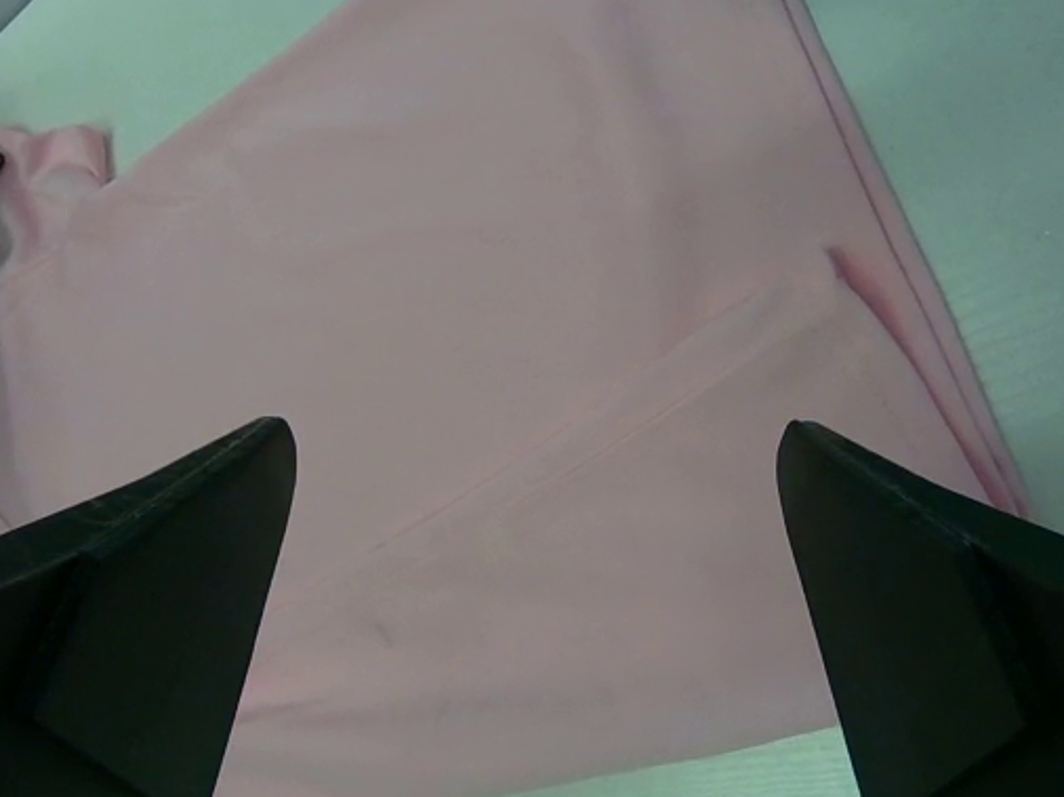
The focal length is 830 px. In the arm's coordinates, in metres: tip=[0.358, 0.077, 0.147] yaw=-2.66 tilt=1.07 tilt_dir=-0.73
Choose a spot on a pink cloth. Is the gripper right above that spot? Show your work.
Pink cloth: pixel (537, 238)
Spot straight below the gripper: (766, 413)
Gap right in the image ≈ -0.088 m
Gap up in the image ≈ 0.066 m
Image right, in the arm's axes = (cos(yaw), sin(yaw)) = (cos(-2.66), sin(-2.66)) = (-0.886, -0.463)
Image up, in the arm's axes = (-sin(yaw), cos(yaw)) = (0.463, -0.886)
Move = gap right · image right + gap up · image up = -0.088 · (-0.886, -0.463) + 0.066 · (0.463, -0.886) = (0.109, -0.018) m
Target = tip + move = (0.358, 0.077) + (0.109, -0.018) = (0.467, 0.059) m
Distance to move = √(0.109² + (-0.018)²) = 0.110 m
Lined up (within 0.02 m)? 0.110 ≥ 0.02, so no
